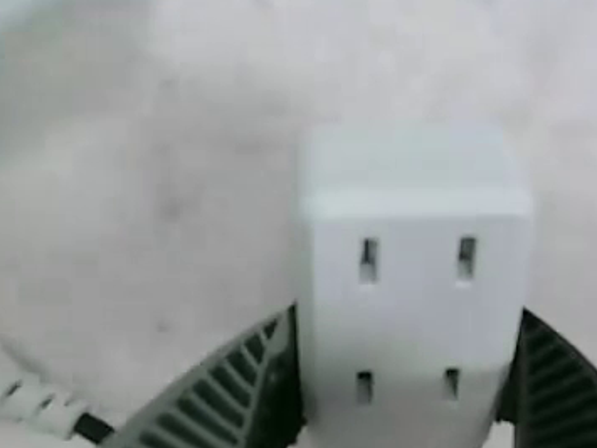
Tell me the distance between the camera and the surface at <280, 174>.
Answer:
16 cm
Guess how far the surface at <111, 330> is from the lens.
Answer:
18 cm
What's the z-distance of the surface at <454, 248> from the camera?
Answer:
10 cm
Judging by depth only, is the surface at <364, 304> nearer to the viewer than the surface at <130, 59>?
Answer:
Yep
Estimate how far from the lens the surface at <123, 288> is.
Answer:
18 cm
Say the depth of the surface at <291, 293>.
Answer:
17 cm
